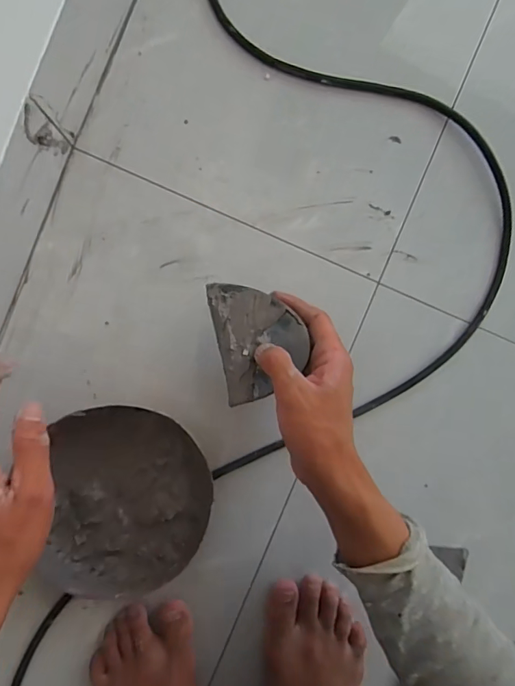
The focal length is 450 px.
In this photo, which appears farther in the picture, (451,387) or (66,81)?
(451,387)

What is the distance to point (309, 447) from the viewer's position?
0.320m

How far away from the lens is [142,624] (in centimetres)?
42.3

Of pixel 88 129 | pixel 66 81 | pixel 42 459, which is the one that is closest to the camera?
pixel 42 459

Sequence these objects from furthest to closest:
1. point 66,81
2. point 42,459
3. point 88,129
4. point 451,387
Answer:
point 451,387
point 88,129
point 66,81
point 42,459

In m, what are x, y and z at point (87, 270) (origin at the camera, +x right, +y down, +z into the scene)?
(-0.157, -0.067, 0.416)

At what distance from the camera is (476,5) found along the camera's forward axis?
440 mm

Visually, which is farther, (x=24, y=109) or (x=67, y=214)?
(x=67, y=214)

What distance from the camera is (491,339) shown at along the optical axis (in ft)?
1.525

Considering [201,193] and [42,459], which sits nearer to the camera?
[42,459]

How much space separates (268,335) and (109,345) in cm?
15.9

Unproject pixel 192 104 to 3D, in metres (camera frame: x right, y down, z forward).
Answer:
(-0.060, -0.219, 0.415)

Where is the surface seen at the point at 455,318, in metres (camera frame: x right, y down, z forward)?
(0.197, -0.025, 0.451)

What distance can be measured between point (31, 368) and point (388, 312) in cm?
34.2

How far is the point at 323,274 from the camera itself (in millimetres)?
438

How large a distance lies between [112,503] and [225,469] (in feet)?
0.357

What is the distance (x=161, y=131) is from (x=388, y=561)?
40.1 centimetres

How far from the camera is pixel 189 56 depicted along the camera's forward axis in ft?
1.348

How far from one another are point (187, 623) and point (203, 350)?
10.32 inches

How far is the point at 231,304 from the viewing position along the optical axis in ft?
1.202

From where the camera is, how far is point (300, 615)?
0.443 m

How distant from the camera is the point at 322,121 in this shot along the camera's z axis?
42.4 cm

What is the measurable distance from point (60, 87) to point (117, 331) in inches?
8.00
